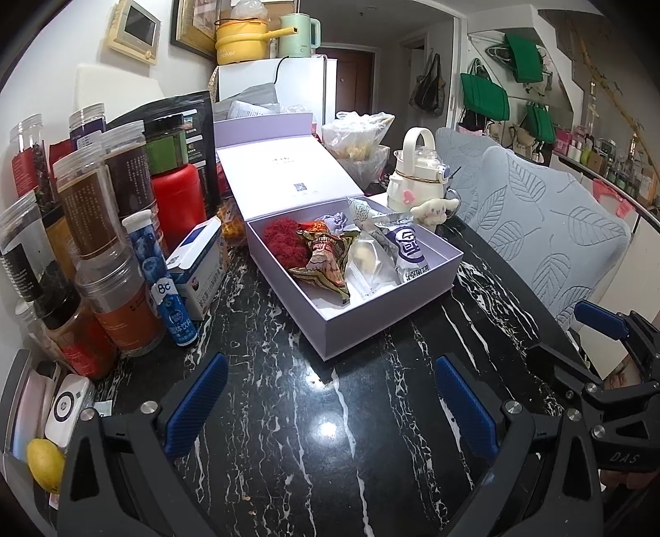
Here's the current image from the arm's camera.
What's farther from the viewpoint: the spot at (x=472, y=118) or the red bottle at pixel (x=177, y=206)?
spot at (x=472, y=118)

Give the pixel coordinates of a white-and-purple packet.
(x=408, y=248)

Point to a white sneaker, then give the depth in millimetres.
no white sneaker in this image

How far from the camera would you say the open lavender box at pixel (x=371, y=318) is? Report lengths in millimetres. Leave out the unit.
250

how far away is the blue tube from the camera in this shot
Report lengths in millimetres. Leave out the unit.
206

